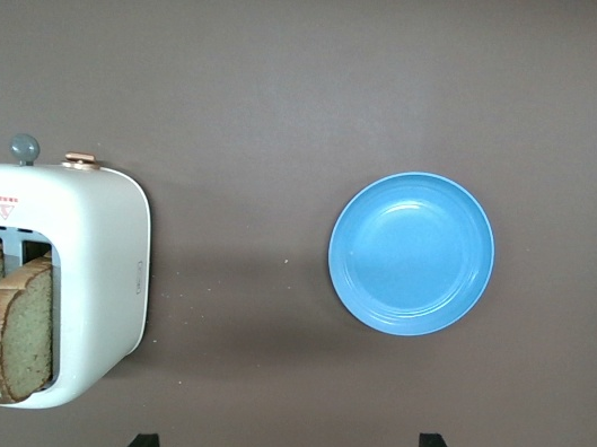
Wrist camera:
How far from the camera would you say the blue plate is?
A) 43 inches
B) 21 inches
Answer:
B) 21 inches
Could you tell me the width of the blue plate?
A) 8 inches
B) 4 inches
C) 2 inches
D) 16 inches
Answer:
A) 8 inches
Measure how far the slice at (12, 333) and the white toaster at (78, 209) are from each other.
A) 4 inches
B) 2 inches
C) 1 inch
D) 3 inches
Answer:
A) 4 inches
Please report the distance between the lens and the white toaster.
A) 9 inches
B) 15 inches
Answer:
B) 15 inches
